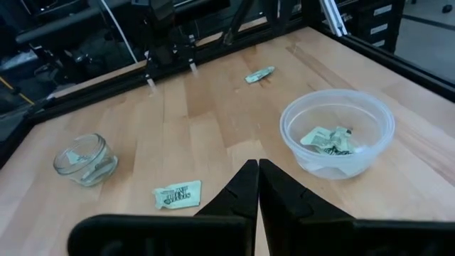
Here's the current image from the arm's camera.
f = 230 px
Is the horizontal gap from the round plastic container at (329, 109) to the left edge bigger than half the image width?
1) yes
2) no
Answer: 1
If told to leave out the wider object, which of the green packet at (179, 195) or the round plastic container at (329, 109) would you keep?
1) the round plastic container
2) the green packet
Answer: 2
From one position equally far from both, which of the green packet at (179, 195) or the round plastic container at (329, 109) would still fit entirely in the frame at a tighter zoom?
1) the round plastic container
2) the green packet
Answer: 2
